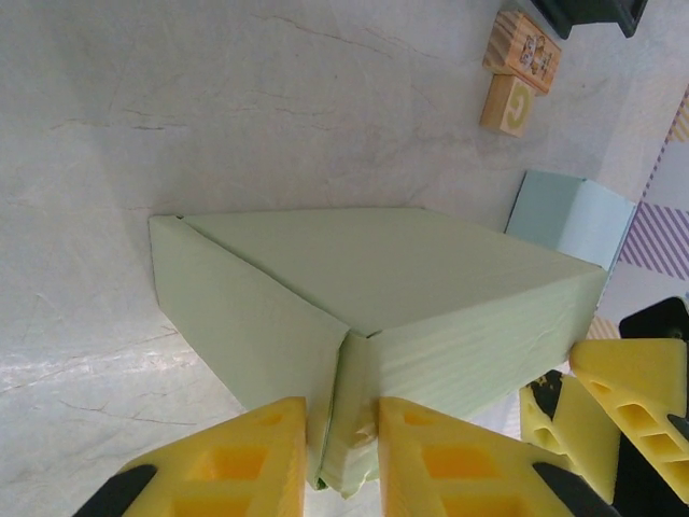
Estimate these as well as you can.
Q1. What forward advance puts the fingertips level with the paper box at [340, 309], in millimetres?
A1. 9 mm

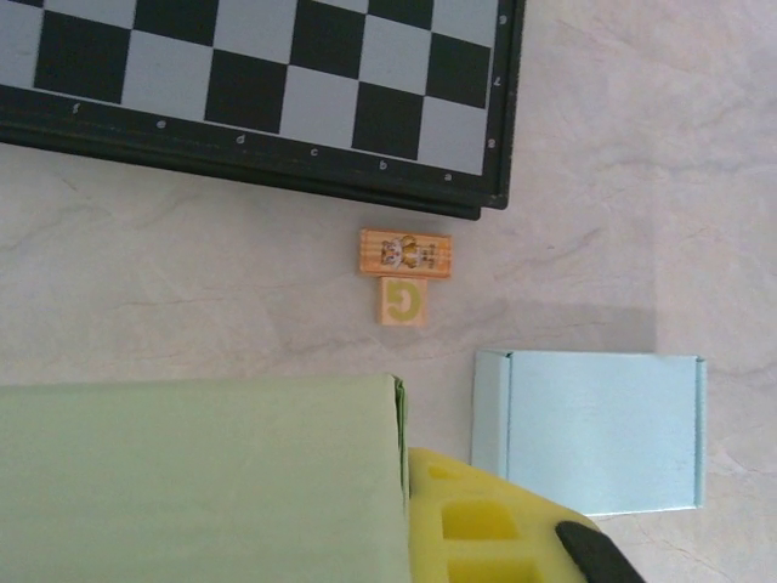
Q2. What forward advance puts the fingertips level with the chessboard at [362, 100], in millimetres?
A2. 224 mm

